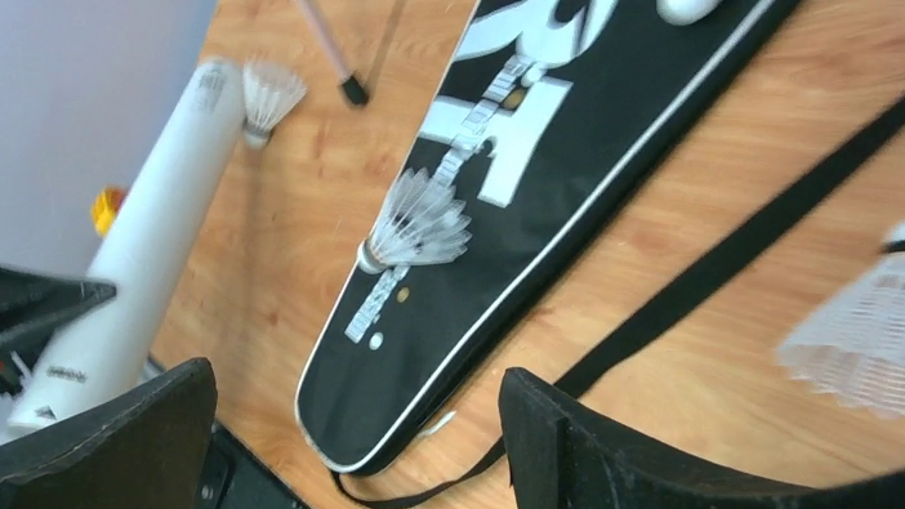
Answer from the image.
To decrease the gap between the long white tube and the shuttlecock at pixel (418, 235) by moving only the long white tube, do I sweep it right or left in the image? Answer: Right.
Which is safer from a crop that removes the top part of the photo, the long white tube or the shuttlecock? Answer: The long white tube.
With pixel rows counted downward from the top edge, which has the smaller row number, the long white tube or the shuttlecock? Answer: The shuttlecock.
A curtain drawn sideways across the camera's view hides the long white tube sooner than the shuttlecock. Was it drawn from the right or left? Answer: Left.
